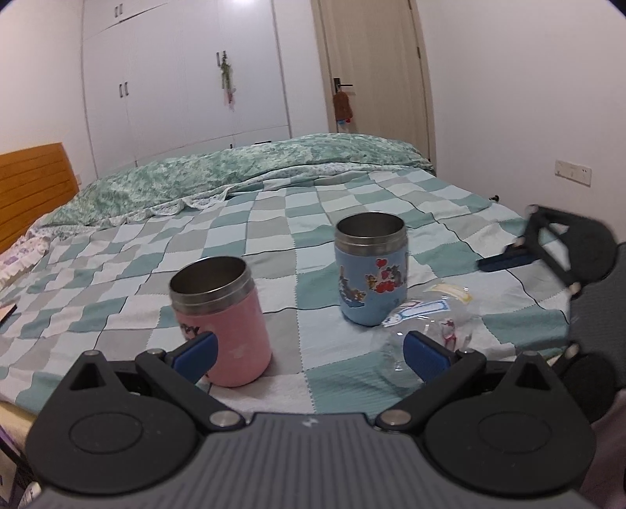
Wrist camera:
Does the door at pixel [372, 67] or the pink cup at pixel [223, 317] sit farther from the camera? The door.
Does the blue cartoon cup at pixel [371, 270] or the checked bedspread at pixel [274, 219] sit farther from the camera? The checked bedspread.
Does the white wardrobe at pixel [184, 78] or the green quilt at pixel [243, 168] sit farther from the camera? The white wardrobe.
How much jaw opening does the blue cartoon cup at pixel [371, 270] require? 7.3 centimetres.
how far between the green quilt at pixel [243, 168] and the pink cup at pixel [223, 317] 92.1 centimetres.
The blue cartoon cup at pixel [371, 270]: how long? 13.2 centimetres.
